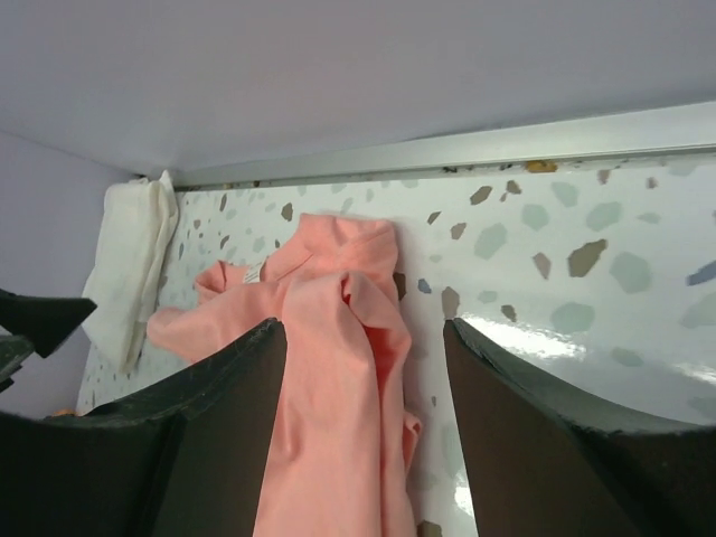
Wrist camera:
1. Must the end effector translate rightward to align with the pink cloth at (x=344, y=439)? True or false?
false
